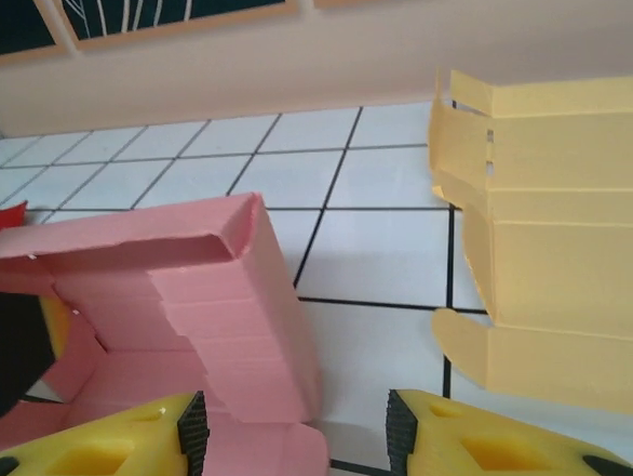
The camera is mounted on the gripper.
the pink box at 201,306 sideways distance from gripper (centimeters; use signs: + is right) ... -4
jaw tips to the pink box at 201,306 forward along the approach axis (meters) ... 0.07
